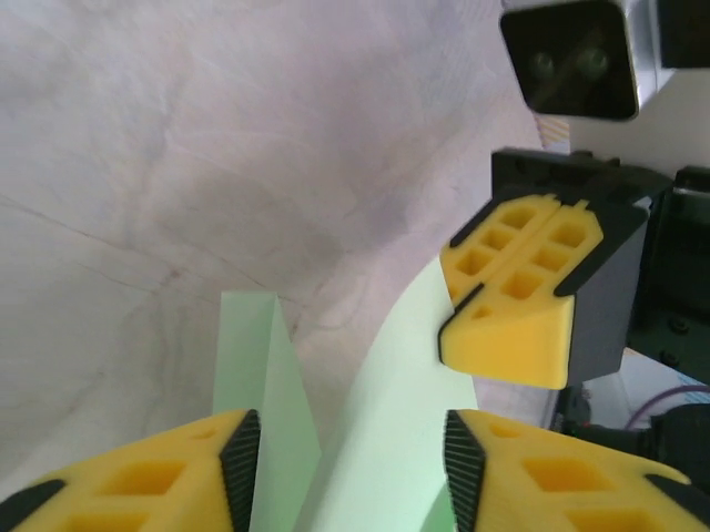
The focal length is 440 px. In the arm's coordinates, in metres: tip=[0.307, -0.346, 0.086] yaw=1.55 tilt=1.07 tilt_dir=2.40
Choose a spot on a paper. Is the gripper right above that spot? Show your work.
Paper: pixel (257, 376)
Going straight down, the gripper lands at: (184, 419)
Gap right in the picture ≈ 0.027 m
Gap up in the picture ≈ 0.014 m
Picture right, in the arm's axes = (cos(yaw), sin(yaw)) = (cos(1.55), sin(1.55)) = (0.021, 1.000)
Picture up, in the arm's axes = (-sin(yaw), cos(yaw)) = (-1.000, 0.021)
Move = gap right × picture right + gap up × picture up = 0.027 × (0.021, 1.000) + 0.014 × (-1.000, 0.021) = (-0.013, 0.027) m
New position = tip + move = (0.307, -0.346) + (-0.013, 0.027) = (0.294, -0.319) m
Length of the move = √((-0.013)² + 0.027²) = 0.030 m
Lined up (within 0.02 m)? 0.030 ≥ 0.02, so no
